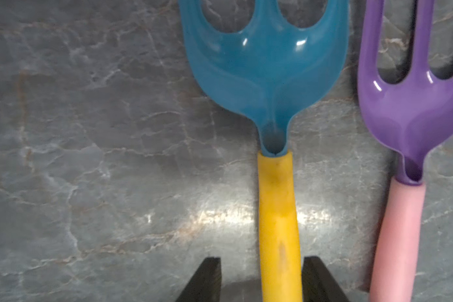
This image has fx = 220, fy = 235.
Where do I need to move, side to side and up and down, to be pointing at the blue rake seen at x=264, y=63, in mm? 3 millimeters right and 73 millimeters up
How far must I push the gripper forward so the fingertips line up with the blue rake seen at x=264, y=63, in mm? ~45 millimeters
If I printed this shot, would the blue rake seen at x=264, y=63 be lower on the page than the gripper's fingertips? no
